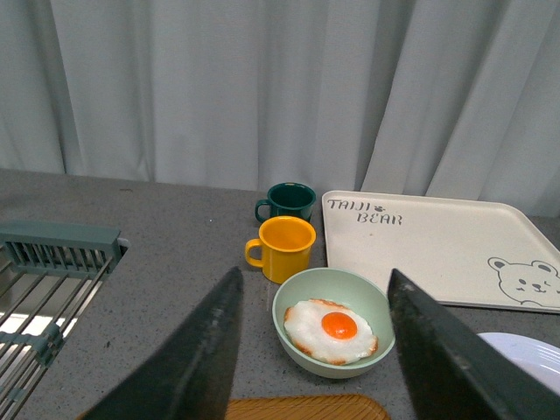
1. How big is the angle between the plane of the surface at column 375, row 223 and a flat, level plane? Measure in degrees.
1°.
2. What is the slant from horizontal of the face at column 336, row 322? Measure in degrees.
1°.
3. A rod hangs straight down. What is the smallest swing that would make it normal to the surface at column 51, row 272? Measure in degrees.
11°.
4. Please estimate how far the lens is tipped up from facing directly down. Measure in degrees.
58°.
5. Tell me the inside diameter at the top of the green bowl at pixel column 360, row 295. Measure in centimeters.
13 cm.
